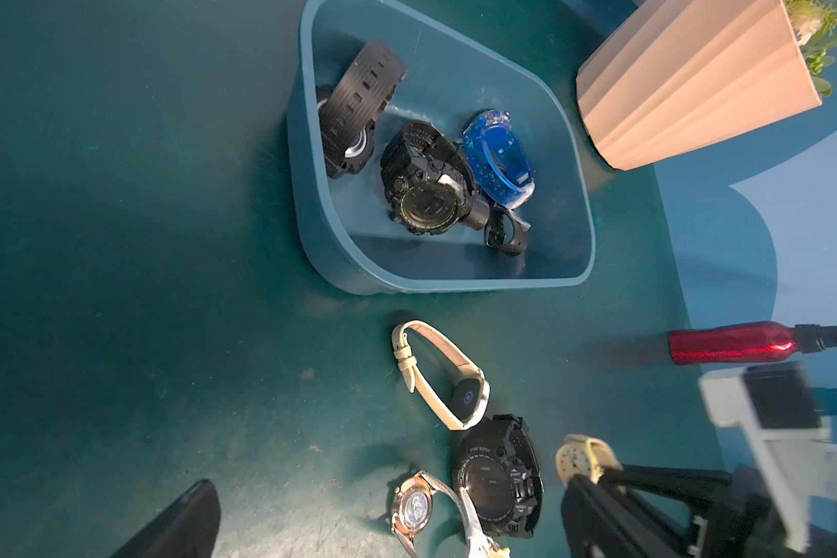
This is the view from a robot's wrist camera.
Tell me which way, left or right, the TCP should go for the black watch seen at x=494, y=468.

Right.

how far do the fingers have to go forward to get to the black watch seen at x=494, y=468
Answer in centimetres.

8 cm.

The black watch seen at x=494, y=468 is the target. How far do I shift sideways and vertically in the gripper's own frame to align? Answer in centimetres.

Right: 7 cm; down: 11 cm.

